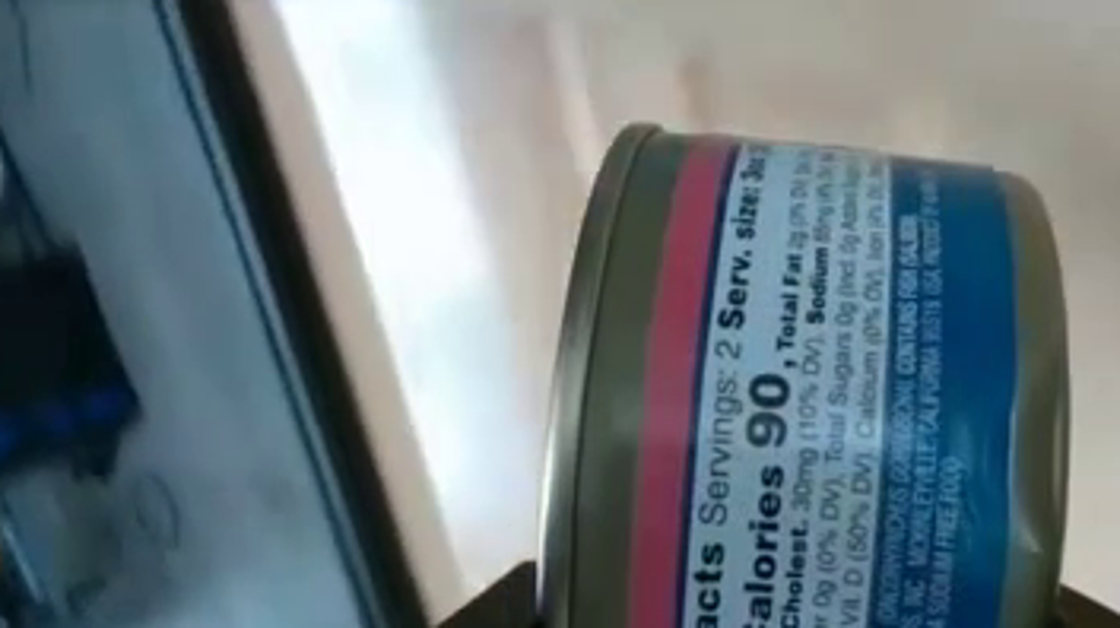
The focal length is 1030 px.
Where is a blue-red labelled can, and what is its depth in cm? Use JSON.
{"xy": [807, 486], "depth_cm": 9.0}
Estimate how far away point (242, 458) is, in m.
2.511
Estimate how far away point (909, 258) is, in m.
0.096
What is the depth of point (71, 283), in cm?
295.8
